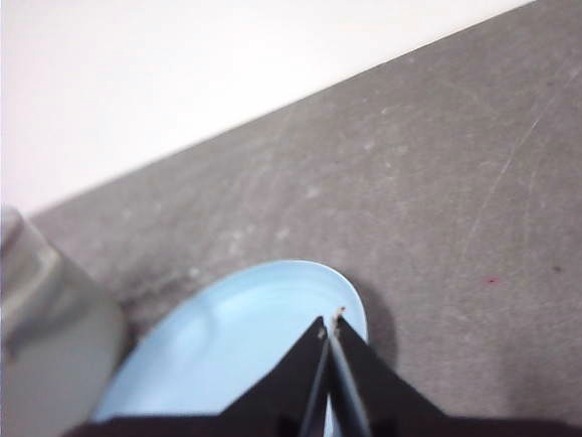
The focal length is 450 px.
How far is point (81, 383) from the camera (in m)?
0.306
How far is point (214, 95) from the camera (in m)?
0.786
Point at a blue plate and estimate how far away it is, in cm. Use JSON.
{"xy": [228, 334], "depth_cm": 35.2}
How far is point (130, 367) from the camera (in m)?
0.335
